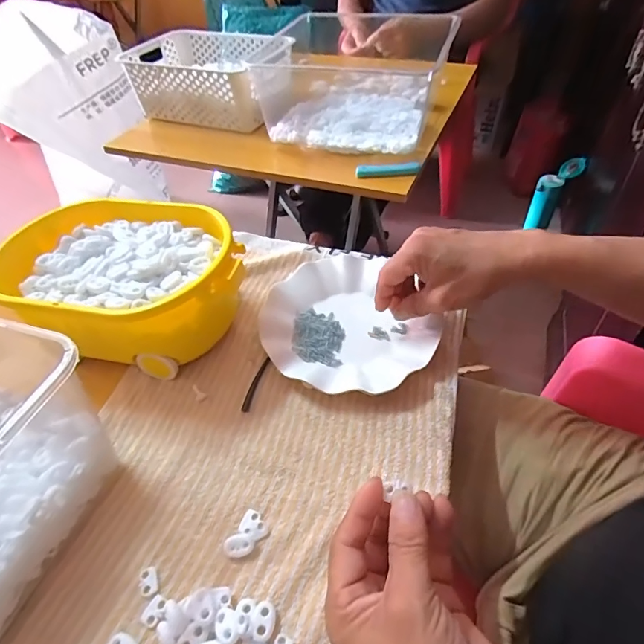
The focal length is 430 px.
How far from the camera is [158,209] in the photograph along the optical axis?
1.545ft

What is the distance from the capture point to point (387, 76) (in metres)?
0.949

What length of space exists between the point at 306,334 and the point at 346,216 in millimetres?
786

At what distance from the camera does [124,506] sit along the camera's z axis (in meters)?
0.356

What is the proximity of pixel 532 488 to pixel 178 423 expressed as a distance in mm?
330

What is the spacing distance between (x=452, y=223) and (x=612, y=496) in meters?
1.187

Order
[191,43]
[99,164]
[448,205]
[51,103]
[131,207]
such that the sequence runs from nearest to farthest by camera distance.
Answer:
1. [131,207]
2. [191,43]
3. [51,103]
4. [99,164]
5. [448,205]

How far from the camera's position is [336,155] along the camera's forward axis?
0.735 meters

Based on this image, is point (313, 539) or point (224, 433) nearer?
point (313, 539)

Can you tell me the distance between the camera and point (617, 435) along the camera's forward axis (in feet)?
1.353

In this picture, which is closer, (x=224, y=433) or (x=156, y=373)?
(x=224, y=433)

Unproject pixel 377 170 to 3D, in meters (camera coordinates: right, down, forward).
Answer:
(0.088, -0.240, 0.684)

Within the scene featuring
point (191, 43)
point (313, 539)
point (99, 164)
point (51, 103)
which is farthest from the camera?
point (99, 164)

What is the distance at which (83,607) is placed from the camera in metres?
0.308

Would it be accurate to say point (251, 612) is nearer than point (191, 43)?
Yes

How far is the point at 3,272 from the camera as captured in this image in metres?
0.437

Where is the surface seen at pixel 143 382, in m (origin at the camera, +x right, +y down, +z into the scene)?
(-0.178, 0.060, 0.429)

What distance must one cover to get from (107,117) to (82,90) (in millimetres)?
81

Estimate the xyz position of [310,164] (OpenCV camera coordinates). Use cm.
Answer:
(-2.0, -26.8, 73.4)

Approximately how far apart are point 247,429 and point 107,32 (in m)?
1.253

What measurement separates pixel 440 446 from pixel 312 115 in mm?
668

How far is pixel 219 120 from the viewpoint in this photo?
0.825 m

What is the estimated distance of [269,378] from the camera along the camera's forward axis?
423mm
